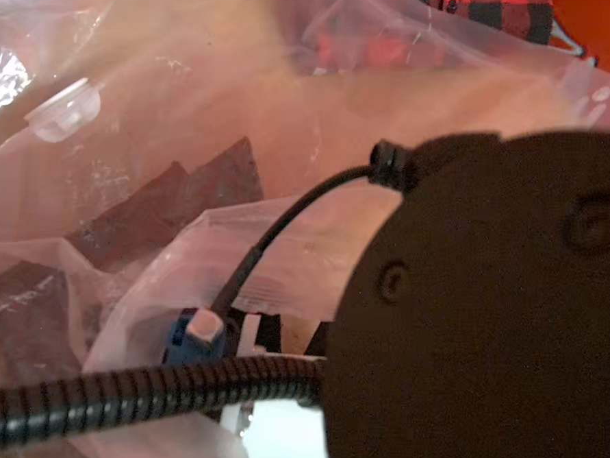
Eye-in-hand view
Say which is more distant from the camera: the spot at pixel (148,125) or the spot at pixel (272,95). Answer in a sentence.

The spot at pixel (272,95) is the farther one.

Say which is more distant from the camera: the spot at pixel (302,123) or the spot at pixel (11,123). Answer in a sentence.

The spot at pixel (302,123) is the farther one.

Say which is more distant from the camera: the spot at pixel (224,158) or the spot at pixel (267,27). Answer in a sentence.

The spot at pixel (267,27) is the farther one.

